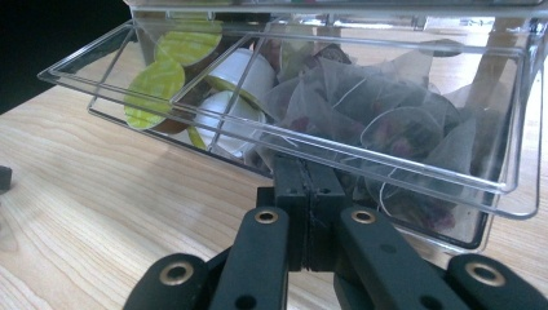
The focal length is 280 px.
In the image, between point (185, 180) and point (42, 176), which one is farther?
point (42, 176)

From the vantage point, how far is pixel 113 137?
0.327 meters

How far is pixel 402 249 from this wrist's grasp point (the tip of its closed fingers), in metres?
0.058

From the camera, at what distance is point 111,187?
26.3 cm

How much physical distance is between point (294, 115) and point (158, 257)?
0.140 meters

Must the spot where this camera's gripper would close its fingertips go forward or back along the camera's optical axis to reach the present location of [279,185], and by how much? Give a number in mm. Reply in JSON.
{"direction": "back", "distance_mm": 26}

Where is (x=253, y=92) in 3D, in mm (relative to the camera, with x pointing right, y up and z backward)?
(-13, 41, -186)

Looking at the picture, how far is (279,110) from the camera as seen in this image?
180 mm

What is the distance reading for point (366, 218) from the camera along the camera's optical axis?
0.239 ft

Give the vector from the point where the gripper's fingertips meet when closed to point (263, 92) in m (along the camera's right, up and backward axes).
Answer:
(-0.016, 0.048, -0.076)

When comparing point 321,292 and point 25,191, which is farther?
point 25,191

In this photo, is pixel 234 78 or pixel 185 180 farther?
pixel 185 180

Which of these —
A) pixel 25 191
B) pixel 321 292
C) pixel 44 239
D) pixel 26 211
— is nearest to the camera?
pixel 321 292

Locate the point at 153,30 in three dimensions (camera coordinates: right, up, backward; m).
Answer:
(-0.099, 0.102, -0.230)

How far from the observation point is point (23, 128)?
0.381m

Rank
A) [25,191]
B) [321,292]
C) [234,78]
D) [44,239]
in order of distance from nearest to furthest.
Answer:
[321,292] → [234,78] → [44,239] → [25,191]

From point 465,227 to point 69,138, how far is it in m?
0.403

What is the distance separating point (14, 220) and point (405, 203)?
12.69 inches

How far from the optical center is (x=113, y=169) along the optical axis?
11.14 inches

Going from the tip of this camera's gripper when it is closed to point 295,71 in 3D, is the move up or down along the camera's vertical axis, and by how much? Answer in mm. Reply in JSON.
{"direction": "up", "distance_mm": 63}

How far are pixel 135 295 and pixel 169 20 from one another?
0.743 ft

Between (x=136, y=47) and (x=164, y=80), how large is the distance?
7.5 cm

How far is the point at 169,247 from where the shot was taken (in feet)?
0.675

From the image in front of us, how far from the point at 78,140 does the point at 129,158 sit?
0.097m

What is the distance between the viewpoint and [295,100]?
176 millimetres

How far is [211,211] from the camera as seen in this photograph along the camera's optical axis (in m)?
0.224

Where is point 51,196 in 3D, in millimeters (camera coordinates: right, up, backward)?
(-214, -41, -269)
